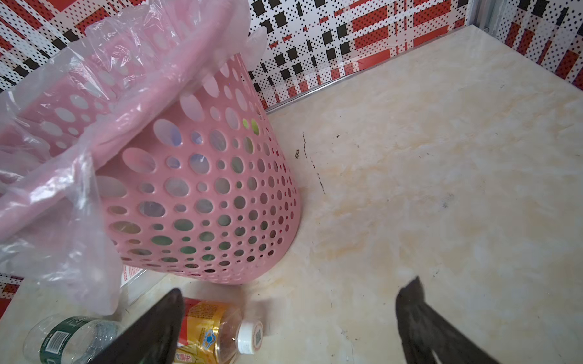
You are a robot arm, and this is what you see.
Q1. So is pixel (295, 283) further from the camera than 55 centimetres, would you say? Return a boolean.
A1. False

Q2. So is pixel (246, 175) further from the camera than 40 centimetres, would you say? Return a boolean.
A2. False

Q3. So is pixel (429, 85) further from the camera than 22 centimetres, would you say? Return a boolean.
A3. True

